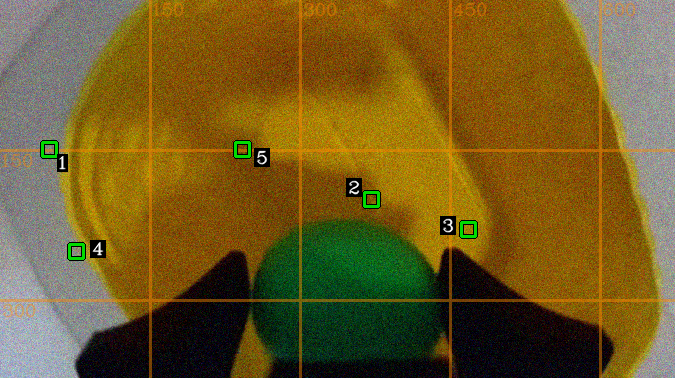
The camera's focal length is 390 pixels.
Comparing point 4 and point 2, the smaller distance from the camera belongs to point 2.
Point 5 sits 219 mm from the camera.
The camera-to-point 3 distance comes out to 220 mm.
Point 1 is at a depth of 250 mm.
